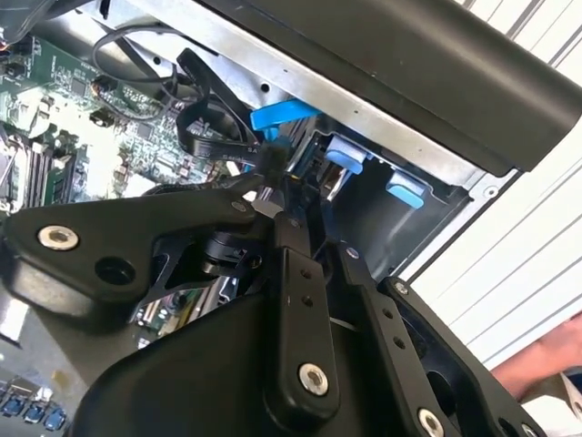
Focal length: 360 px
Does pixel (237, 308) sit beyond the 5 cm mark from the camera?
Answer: Yep
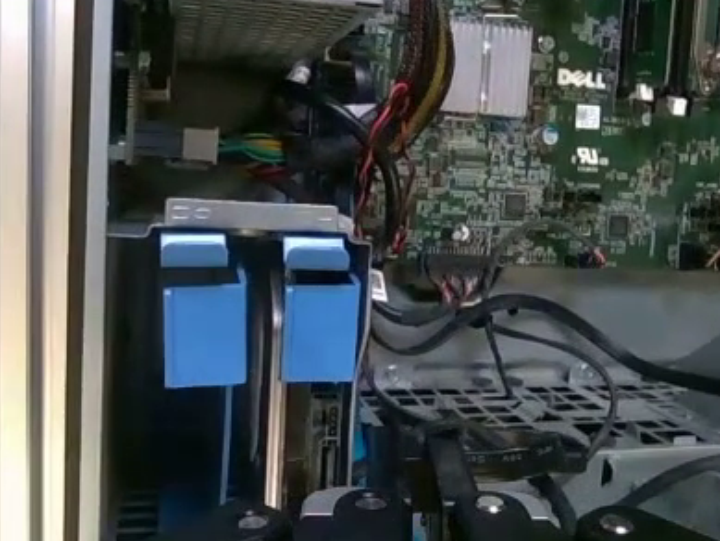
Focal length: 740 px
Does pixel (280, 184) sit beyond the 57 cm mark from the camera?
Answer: Nope
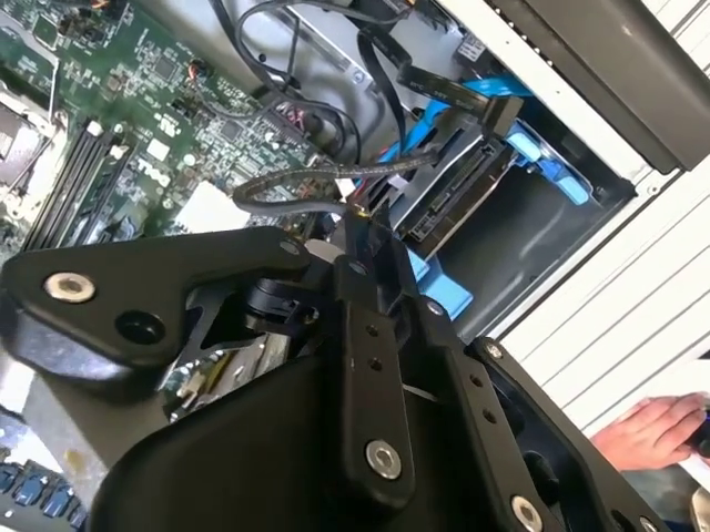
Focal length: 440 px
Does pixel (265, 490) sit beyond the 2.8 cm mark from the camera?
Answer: Yep
